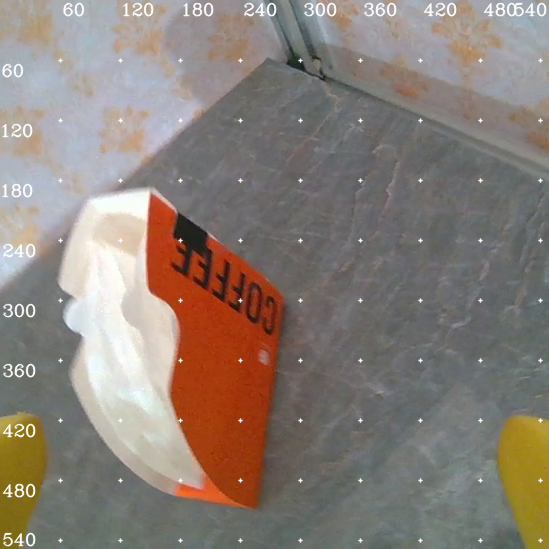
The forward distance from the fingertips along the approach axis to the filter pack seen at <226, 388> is 11 cm.
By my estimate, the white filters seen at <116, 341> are 22 cm from the camera.
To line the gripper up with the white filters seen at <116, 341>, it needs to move 8 cm to the left.
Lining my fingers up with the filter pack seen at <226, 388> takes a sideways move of 2 cm to the left.
